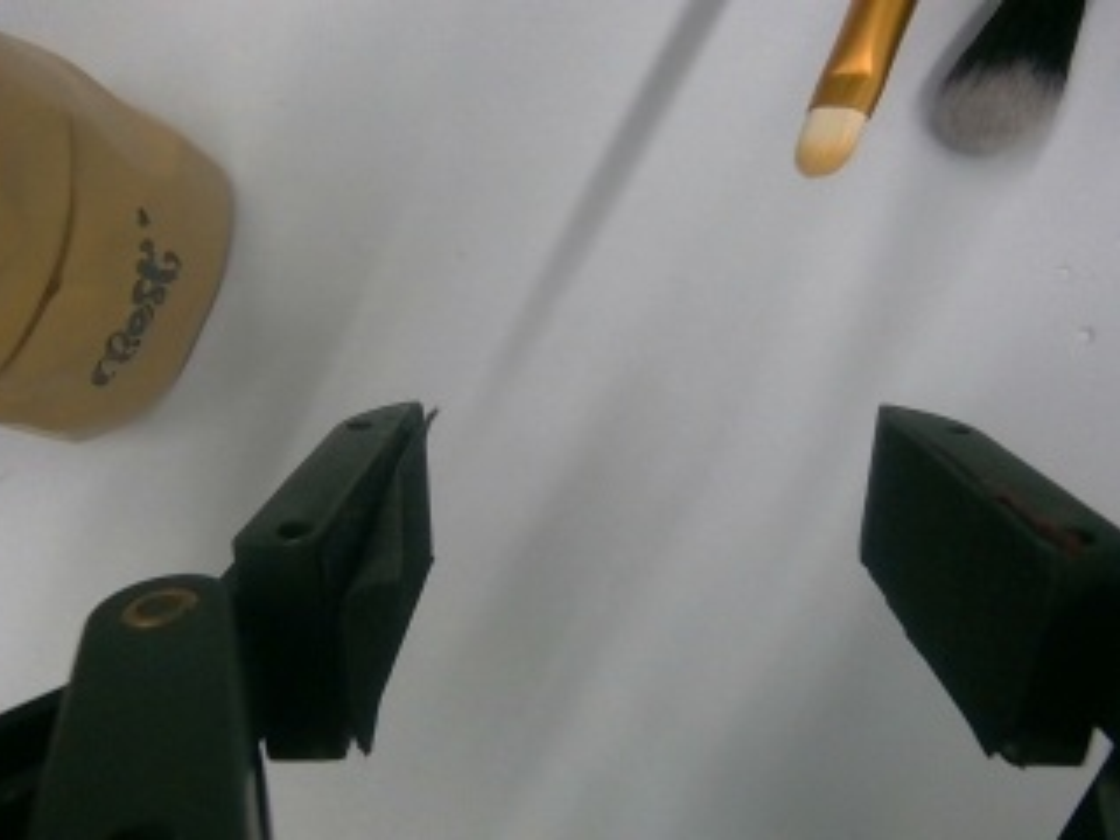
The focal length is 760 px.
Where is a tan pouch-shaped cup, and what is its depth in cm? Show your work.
Location: (61, 306)
Edge pixels: (33, 46), (53, 430)
Size in the image = sqrt((53 - 33)**2 + (430 - 46)**2) = 385 px
Actual size ~ 7.5 cm
Distance = focal length * actual size / size in the image = 760 * 7.5 / 385 = 14.8 cm
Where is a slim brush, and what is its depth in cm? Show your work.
Location: (1006, 78)
Edge pixels: (963, 56), (1062, 89)
Size in the image = sqrt((1062 - 963)**2 + (89 - 56)**2) = 104 px
Actual size ~ 2.2 cm
Distance = focal length * actual size / size in the image = 760 * 2.2 / 104 = 16.1 cm
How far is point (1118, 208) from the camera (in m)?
0.17
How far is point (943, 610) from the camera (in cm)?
8.3
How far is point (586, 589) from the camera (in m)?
0.19
